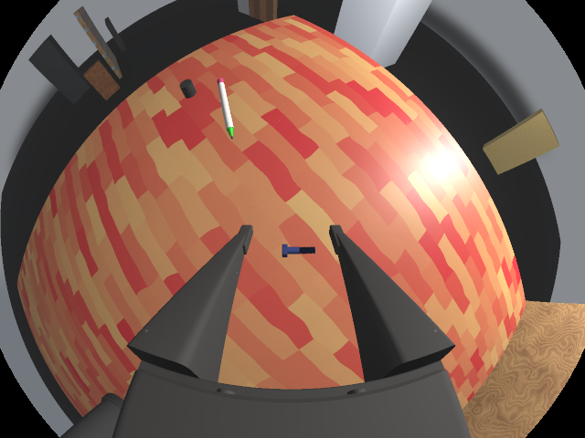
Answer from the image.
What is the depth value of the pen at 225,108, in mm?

230 mm.

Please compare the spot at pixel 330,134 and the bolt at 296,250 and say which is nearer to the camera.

The bolt at 296,250.

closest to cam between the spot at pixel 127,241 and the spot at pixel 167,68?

The spot at pixel 127,241.

